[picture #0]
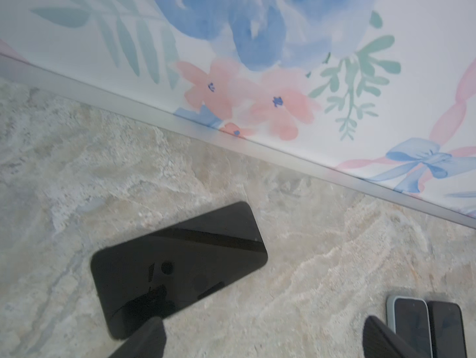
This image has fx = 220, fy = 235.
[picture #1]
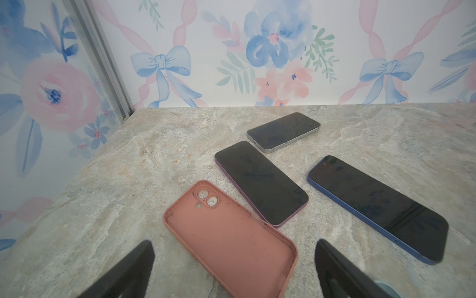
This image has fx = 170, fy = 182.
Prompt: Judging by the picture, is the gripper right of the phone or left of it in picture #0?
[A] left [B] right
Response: B

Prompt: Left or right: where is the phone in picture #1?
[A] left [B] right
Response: B

